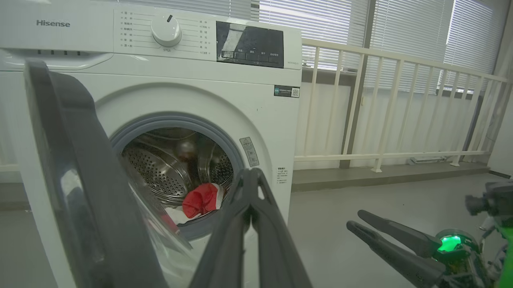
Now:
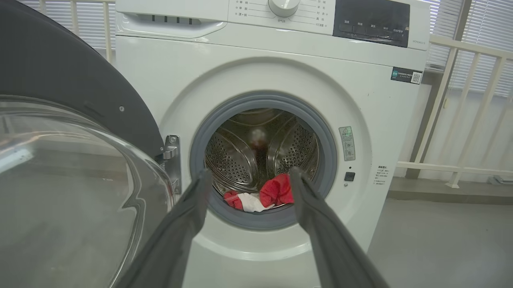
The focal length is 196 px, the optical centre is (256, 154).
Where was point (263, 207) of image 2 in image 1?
[187, 218]
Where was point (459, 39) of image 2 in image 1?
[367, 45]
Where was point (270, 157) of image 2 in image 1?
[201, 168]
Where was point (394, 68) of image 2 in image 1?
[275, 86]
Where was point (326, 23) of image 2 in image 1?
[209, 51]
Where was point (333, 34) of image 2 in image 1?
[217, 60]
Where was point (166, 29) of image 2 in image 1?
[54, 61]
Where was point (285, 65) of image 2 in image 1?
[179, 88]
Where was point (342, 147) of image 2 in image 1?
[245, 155]
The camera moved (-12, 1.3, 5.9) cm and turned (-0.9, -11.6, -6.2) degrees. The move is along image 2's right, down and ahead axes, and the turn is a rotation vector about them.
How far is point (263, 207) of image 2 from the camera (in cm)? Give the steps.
In image 1: (187, 218)
Lens distortion: small
Corrected for the turn = (187, 218) rotated by (0.9, 11.6, 6.2) degrees = (223, 206)
Parallax in x = 223 - 263 = -40 px
Pixels from centre = 223 - 256 = -33 px
Depth = (focal length · move right - pixels from centre · move ahead) / parallax = (196 · (-12) - (-33) · 5.9) / (-40) = (-2352 - (-194.7)) / (-40) = -2157.3 / (-40) = 53.9 cm
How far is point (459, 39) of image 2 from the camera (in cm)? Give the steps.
In image 1: (367, 45)
Lens distortion: too large to triangulate
Depth ≈ 125.2 cm
